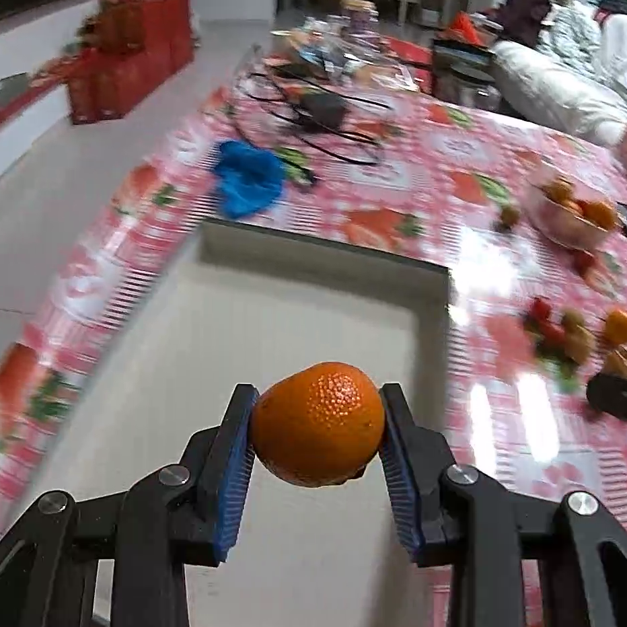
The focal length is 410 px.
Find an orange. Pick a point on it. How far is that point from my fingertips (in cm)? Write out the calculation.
Where the fingertips would meet: at (315, 400), depth ≈ 13.1 cm
Orange: at (317, 427), depth ≈ 9.1 cm
Ahead = object depth − fingertip depth = 9.1 − 13.1 = -4.0 cm
Right of the fingertips ≈ 0.0 cm
Down from the fingertips ≈ -0.4 cm
Straight-line distance = √(ahead² + right² + down²) = √((-4.0)² + 0.0² + (-0.4)²) = 4.0 cm
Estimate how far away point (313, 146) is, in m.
0.47
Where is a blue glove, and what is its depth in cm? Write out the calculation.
Pixel: (249, 175)
Edges: (218, 182), (283, 170)
Apparent span = √((283 − 218)² + (182 − 170)²) = 66 px
Actual span ≈ 6.8 cm
Depth = focal length × actual span / apparent span = 410 × 6.8 / 66 = 42.2 cm
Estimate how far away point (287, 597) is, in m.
0.17
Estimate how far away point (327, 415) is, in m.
0.09
